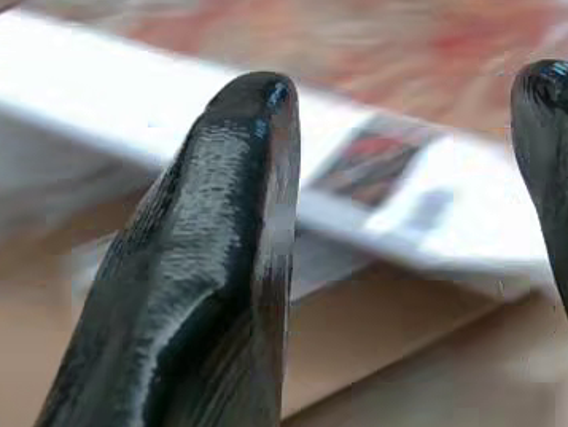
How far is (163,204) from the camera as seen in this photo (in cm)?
6.5

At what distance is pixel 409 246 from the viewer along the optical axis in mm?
184

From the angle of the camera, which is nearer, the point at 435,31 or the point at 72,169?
the point at 72,169

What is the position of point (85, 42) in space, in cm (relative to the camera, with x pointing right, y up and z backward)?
(-9.1, 7.9, -30.1)

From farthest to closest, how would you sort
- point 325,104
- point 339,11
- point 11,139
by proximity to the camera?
point 339,11 > point 11,139 > point 325,104

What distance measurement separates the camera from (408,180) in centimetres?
20.1

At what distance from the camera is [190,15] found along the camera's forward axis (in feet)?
1.780

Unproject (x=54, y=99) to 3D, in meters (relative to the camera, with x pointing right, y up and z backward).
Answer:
(-0.089, 0.045, -0.259)

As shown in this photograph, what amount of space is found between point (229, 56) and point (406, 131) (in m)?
0.256

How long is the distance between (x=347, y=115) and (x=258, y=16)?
30.5 cm

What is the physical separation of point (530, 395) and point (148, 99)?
0.174m

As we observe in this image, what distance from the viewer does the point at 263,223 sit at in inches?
2.48

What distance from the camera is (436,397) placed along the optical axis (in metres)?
0.200

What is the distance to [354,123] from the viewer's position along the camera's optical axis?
23.0cm

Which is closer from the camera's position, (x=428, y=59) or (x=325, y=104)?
(x=325, y=104)

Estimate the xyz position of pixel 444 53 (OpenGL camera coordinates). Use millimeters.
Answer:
(103, 103, -401)

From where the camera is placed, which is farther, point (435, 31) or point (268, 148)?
point (435, 31)

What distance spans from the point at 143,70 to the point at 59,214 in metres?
0.076

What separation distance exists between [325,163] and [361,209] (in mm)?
26

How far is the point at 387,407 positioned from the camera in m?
0.200

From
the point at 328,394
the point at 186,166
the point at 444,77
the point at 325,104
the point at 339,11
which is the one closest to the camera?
the point at 186,166

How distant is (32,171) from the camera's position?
29.7 cm

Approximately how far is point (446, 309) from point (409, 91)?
0.189m
